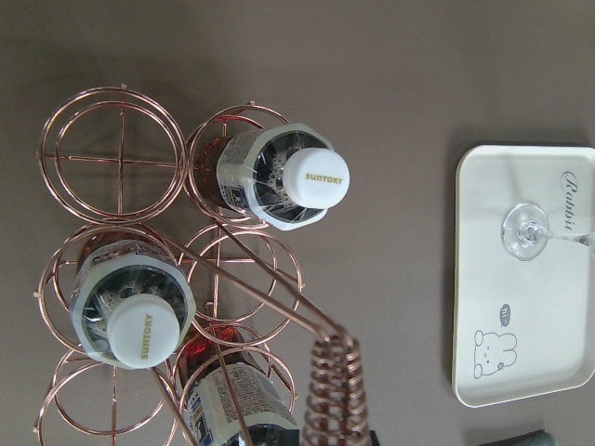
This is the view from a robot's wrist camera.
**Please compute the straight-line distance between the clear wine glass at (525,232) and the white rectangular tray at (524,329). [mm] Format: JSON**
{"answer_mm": 123}

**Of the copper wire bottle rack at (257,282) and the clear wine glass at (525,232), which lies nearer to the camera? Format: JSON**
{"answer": "copper wire bottle rack"}

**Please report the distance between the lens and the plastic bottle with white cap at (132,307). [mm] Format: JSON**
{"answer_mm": 196}

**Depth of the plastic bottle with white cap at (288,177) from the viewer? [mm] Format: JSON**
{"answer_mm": 217}

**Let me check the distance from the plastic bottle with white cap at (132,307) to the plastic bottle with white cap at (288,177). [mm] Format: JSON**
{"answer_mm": 96}

